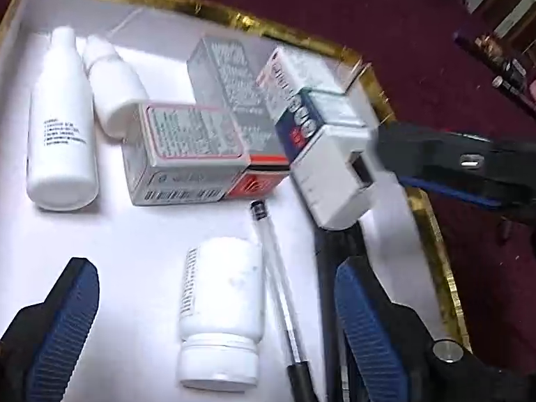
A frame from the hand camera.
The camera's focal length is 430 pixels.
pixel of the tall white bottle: (62, 136)
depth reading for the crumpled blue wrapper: Not visible.
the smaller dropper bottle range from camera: 194 millimeters.
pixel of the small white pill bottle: (220, 313)
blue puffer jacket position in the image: No blue puffer jacket in this image.
